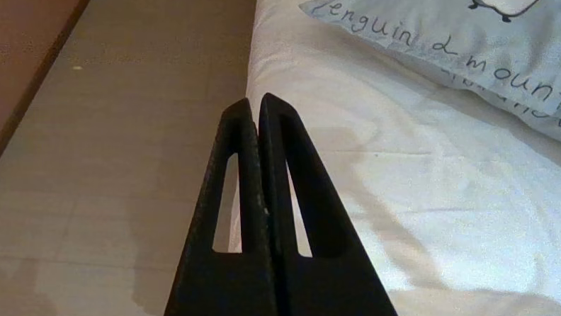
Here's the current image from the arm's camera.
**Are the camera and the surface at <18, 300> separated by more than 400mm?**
Yes.

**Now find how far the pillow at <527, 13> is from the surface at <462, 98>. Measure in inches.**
Approximately 4.8in.

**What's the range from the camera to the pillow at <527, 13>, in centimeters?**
Approximately 53.6cm.

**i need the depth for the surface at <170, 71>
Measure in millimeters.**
Approximately 1496mm.

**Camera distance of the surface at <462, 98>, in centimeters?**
Approximately 61.6cm.

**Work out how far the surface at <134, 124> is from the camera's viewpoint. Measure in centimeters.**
Approximately 133.8cm.

